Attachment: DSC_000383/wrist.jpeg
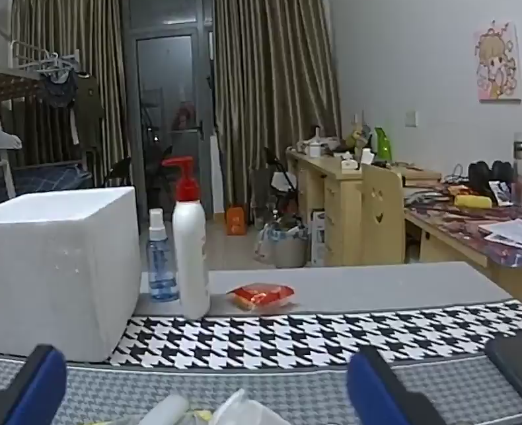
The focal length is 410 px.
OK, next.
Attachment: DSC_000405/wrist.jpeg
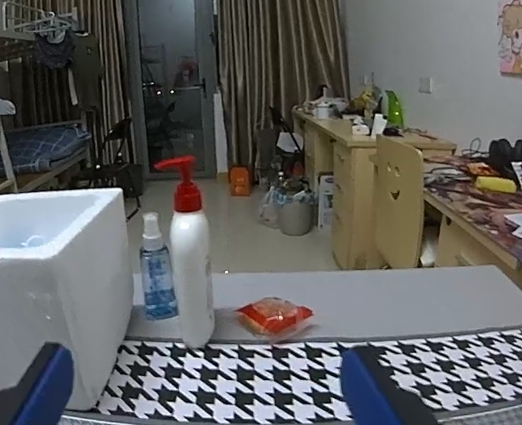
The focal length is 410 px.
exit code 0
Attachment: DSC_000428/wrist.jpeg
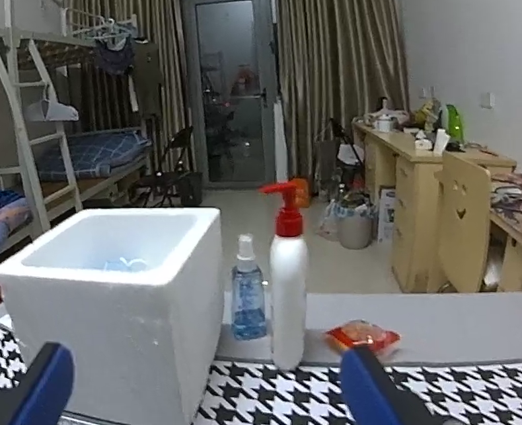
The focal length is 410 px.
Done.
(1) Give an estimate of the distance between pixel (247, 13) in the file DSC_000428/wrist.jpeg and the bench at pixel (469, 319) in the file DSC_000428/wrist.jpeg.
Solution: 3.84 meters.
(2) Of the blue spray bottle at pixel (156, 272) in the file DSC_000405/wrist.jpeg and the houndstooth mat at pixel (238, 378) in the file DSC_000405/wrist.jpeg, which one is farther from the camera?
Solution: The blue spray bottle.
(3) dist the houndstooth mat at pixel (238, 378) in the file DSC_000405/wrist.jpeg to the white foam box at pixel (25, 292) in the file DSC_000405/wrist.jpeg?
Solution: 0.21 meters.
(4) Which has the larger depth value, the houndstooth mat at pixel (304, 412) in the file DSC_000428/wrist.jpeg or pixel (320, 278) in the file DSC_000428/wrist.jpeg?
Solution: Pixel (320, 278) in the file DSC_000428/wrist.jpeg.
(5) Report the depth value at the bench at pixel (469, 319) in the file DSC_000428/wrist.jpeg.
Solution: 0.49 meters.
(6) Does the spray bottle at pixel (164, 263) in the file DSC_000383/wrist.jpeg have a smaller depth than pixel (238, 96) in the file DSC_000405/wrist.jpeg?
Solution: Yep.
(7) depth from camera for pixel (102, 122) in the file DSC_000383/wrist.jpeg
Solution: 3.73 meters.
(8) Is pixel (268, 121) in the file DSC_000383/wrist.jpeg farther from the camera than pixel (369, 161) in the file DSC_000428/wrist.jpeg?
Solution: Yep.
